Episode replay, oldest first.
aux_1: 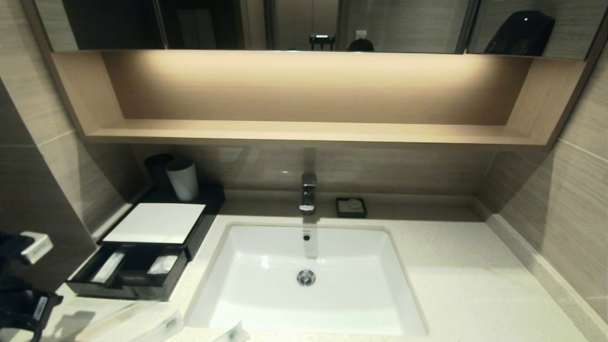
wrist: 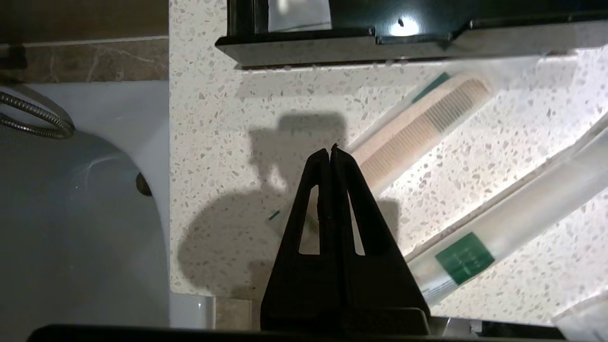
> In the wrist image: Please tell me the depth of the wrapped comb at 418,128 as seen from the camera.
roughly 19.9 cm
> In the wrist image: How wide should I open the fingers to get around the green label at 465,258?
roughly 2.7 cm
